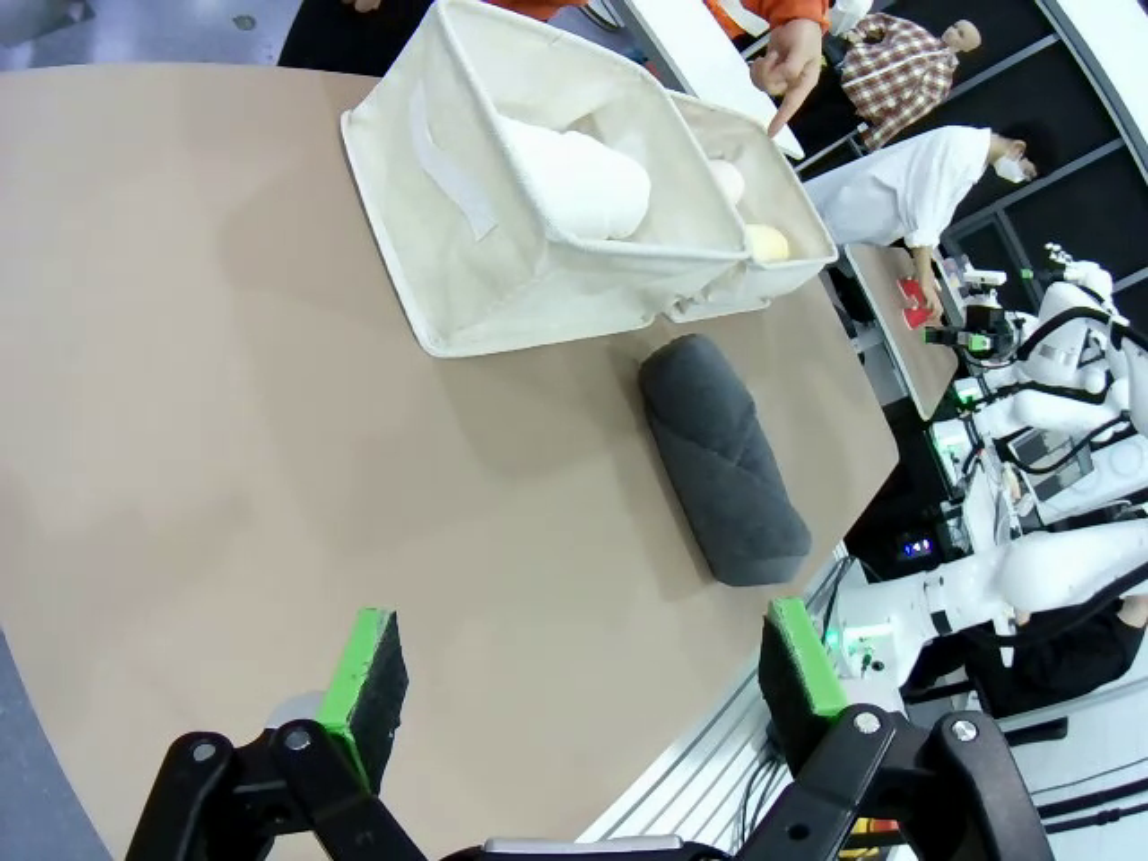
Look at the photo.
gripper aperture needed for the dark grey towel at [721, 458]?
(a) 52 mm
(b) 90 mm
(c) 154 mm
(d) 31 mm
b

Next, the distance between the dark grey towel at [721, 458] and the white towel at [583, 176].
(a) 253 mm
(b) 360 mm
a

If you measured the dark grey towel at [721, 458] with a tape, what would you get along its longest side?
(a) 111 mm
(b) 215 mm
b

